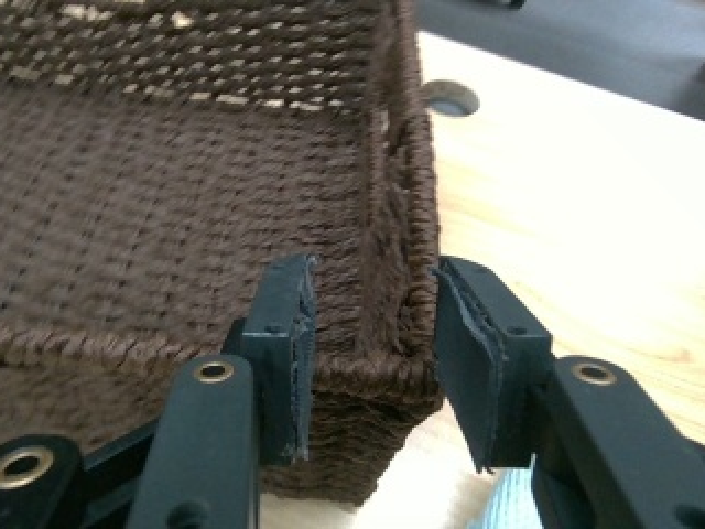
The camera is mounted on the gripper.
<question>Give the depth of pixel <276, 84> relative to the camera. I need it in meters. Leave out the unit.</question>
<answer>0.322</answer>
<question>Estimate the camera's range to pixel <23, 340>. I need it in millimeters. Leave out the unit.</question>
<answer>106</answer>
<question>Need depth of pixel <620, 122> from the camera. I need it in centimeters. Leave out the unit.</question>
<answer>39.3</answer>
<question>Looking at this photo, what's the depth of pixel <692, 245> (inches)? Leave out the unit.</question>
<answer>12.6</answer>
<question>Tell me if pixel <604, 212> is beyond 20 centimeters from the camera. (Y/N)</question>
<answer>Y</answer>
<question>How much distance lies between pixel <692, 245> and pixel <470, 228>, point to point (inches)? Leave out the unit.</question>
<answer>5.8</answer>
